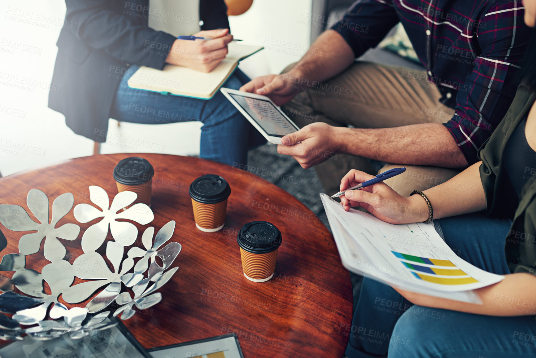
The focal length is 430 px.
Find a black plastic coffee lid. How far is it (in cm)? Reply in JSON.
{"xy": [259, 237], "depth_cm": 67.3}
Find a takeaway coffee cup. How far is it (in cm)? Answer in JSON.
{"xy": [259, 249], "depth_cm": 65.6}
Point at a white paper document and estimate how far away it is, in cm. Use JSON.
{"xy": [403, 254], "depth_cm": 67.1}
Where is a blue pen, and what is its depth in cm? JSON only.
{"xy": [374, 179], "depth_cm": 76.4}
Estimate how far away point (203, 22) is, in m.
1.362
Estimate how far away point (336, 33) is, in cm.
131.8
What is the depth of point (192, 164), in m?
0.962
